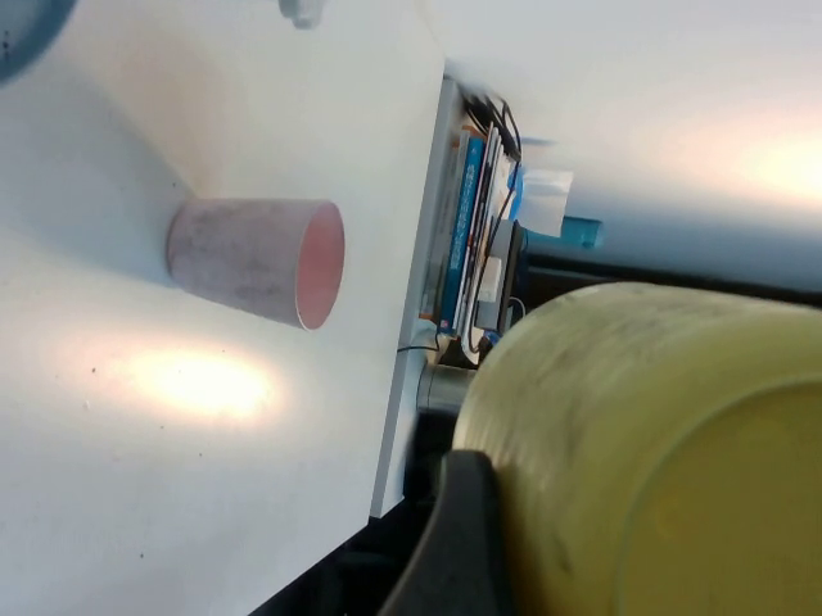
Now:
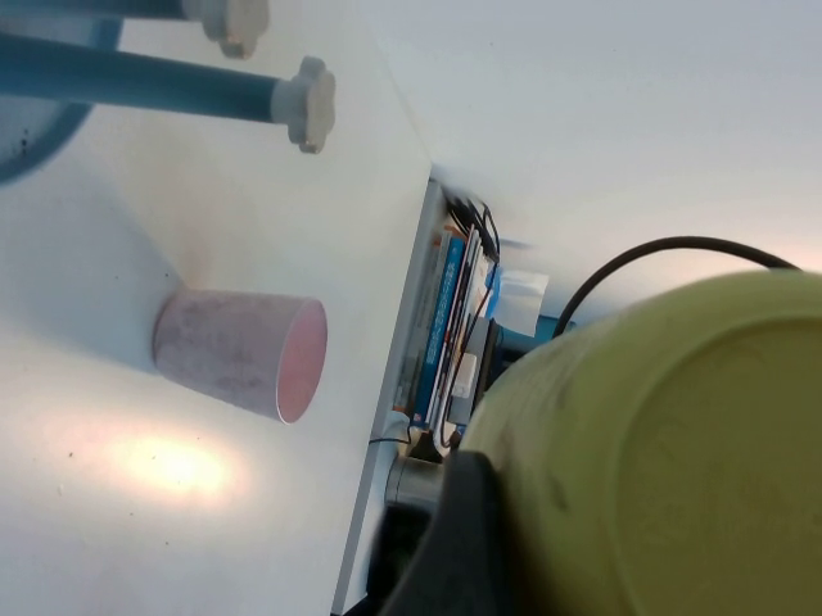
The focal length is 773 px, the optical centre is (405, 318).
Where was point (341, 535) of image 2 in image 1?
[374, 442]
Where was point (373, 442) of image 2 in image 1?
[401, 350]
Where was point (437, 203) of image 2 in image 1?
[453, 102]
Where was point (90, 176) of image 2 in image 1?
[82, 80]
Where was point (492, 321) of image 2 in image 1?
[516, 223]
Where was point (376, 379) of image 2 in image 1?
[401, 287]
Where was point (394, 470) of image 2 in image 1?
[424, 377]
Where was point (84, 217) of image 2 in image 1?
[80, 124]
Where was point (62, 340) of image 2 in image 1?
[71, 255]
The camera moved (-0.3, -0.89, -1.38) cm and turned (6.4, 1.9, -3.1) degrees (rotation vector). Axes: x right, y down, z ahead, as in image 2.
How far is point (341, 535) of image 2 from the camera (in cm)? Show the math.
Same point in image 1: (374, 442)
Lens distortion: small
With the camera's turn undone = (374, 442) rotated by (-6.4, -1.9, 3.1) degrees = (338, 530)
Parallax in y = 530 - 535 = -5 px, too small to triangulate
Estimated depth ~ 96.1 cm
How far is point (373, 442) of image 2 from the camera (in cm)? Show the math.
Same point in image 1: (401, 350)
Lens distortion: small
With the camera's turn undone = (401, 350) rotated by (-6.4, -1.9, 3.1) degrees = (371, 436)
Parallax in y = 436 - 442 = -6 px, too small to triangulate
Estimated depth ~ 102.8 cm
